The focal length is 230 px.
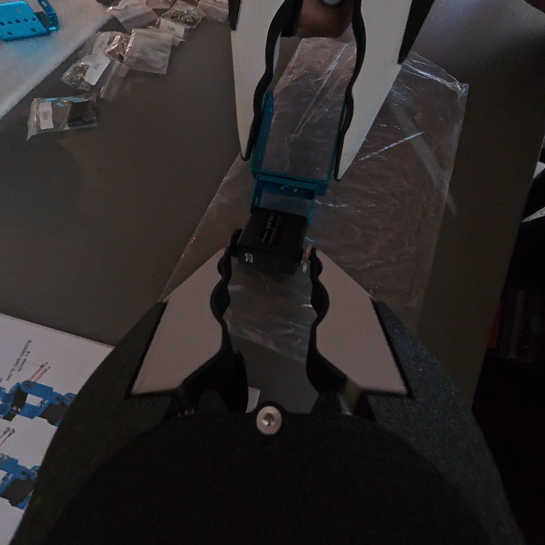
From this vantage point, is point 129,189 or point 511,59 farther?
point 511,59

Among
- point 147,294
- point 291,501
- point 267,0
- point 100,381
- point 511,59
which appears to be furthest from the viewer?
point 511,59

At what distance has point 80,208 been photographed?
0.18m

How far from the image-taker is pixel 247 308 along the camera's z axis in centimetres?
16.1

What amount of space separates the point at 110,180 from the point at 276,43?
0.524 ft

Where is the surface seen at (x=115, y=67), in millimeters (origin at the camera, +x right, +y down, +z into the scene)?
(-150, -196, 219)

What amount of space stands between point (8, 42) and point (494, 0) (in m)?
0.53

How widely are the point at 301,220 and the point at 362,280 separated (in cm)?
6.4

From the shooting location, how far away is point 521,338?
20.0 centimetres

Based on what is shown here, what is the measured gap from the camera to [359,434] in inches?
1.94

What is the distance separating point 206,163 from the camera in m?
0.20

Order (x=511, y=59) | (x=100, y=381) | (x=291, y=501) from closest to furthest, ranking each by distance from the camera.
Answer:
(x=291, y=501)
(x=100, y=381)
(x=511, y=59)

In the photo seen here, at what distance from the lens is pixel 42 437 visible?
0.14 meters

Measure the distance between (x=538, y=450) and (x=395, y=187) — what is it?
23.4 centimetres

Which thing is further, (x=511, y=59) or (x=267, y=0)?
(x=511, y=59)

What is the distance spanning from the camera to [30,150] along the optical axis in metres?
0.20

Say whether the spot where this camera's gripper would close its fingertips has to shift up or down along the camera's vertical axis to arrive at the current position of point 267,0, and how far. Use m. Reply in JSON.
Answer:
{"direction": "up", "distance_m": 0.124}

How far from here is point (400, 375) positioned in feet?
0.21

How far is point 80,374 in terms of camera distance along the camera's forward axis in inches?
5.79

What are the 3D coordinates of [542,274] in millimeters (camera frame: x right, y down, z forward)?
(234, 2, 198)

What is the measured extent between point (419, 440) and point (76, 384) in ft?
0.61

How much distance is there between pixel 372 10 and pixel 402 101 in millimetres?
134

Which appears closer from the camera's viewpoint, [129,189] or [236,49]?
[236,49]

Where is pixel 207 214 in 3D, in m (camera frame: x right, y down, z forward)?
(-0.052, -0.046, 0.182)

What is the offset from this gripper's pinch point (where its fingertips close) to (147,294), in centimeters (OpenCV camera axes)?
(-8.9, 3.0, 1.0)

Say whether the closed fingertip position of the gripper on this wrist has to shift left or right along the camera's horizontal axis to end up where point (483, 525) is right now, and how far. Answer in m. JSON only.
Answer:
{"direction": "right", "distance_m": 0.037}

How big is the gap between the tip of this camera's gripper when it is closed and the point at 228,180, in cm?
8.2
